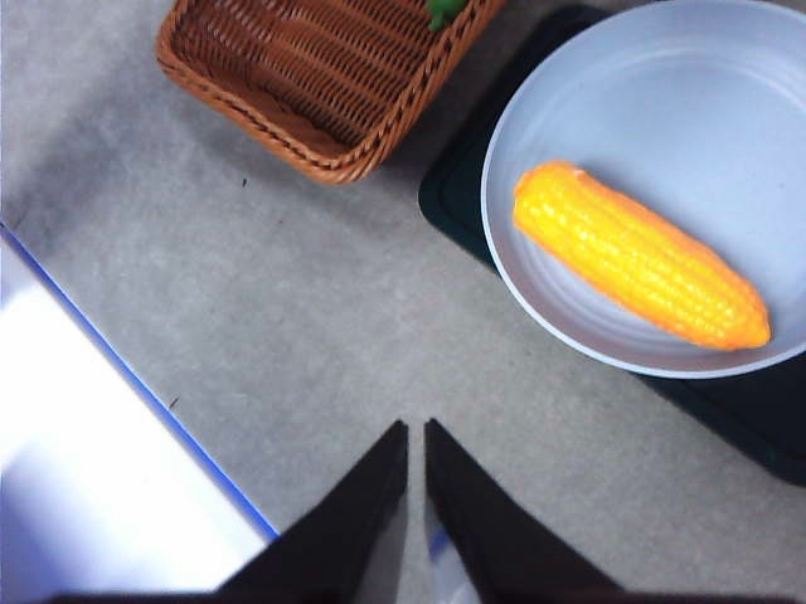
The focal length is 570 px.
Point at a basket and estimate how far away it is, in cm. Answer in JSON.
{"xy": [329, 81], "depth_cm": 38.5}
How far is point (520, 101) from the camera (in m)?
0.319
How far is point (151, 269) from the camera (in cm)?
41.3
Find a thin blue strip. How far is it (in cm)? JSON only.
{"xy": [231, 490], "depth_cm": 35.5}
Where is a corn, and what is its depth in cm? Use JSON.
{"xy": [613, 242], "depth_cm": 27.2}
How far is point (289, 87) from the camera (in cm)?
39.5
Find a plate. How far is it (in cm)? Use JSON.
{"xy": [675, 100], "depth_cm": 31.8}
